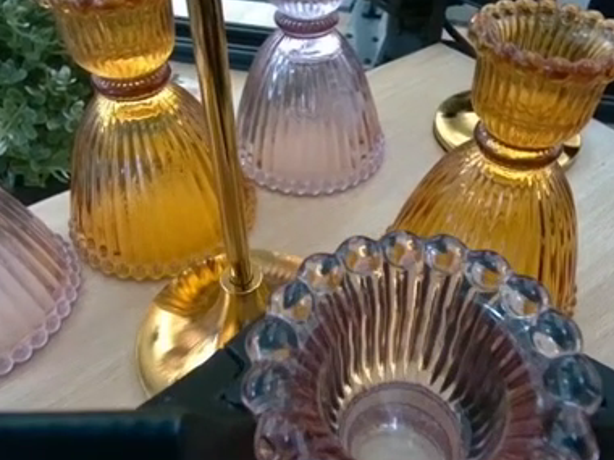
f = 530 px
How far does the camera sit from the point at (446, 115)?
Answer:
24.2 centimeters
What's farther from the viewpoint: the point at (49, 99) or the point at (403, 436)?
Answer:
The point at (49, 99)
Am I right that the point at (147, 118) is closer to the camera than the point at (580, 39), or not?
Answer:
No
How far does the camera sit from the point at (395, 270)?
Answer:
8.0 centimeters
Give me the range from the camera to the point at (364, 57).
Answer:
52.7 centimeters
